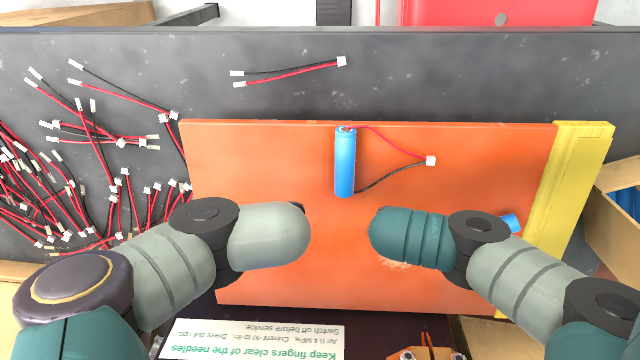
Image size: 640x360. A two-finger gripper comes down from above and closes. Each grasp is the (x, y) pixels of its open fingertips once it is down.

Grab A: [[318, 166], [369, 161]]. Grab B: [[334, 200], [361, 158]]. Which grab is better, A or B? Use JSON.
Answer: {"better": "A", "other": "slips"}

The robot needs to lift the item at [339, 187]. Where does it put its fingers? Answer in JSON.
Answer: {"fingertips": [[318, 158], [371, 160]]}

